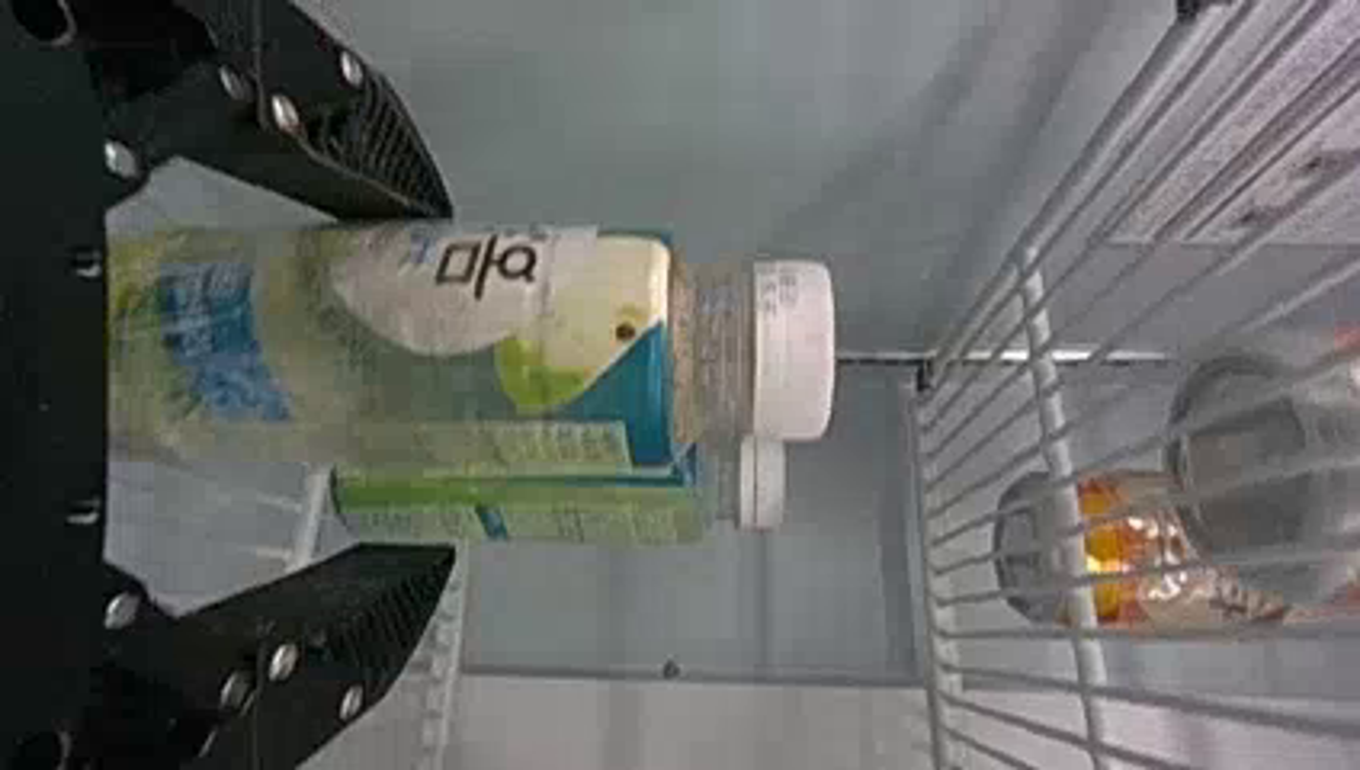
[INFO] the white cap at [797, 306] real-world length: 3.8 cm
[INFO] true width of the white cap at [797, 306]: 1.6 cm
